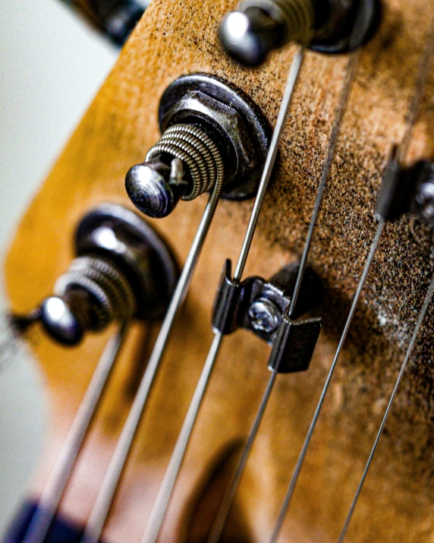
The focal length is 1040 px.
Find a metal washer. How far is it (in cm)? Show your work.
Pixel: (231, 102)
Endpoints: (189, 74), (260, 176)
Apparent span = √((260 − 189)² + (176 − 74)²) = 124 px
Physical span ≈ 1.3 cm
Depth = focal length × physical span ÷ apparent span = 1040 × 1.3 ÷ 124 = 10.9 cm
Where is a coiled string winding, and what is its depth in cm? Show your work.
Pixel: (99, 289)
Endpoints: (70, 264), (131, 316)
Apparent span = √((131 − 70)² + (316 − 264)²) = 80 px
Physical span ≈ 1.0 cm
Depth = focal length × physical span ÷ apparent span = 1040 × 1.0 ÷ 80 = 13.0 cm
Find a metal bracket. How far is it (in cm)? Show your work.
Pixel: (272, 314)
Endpoints: (220, 282), (316, 342)
Apparent span = √((316 − 220)² + (342 − 282)²) = 113 px
Physical span ≈ 1.3 cm
Depth = focal length × physical span ÷ apparent span = 1040 × 1.3 ÷ 113 = 12.0 cm
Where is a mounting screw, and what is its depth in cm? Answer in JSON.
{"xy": [264, 315], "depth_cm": 11.7}
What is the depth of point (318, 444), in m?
0.131
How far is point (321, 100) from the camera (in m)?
0.107
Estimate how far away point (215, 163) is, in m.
0.111
